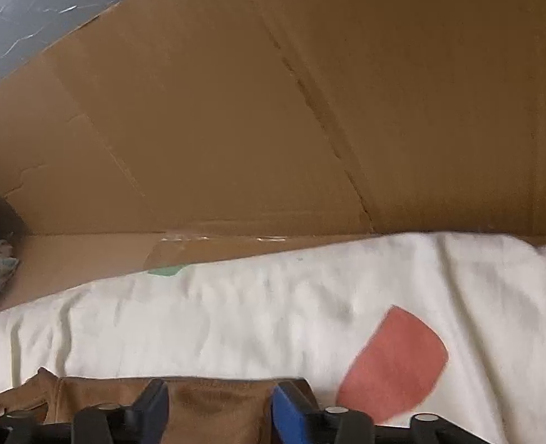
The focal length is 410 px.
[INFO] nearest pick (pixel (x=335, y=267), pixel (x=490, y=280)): pixel (x=490, y=280)
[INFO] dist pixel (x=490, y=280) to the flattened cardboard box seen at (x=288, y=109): 0.15 m
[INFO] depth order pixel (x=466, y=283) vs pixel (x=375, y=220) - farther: pixel (x=375, y=220)
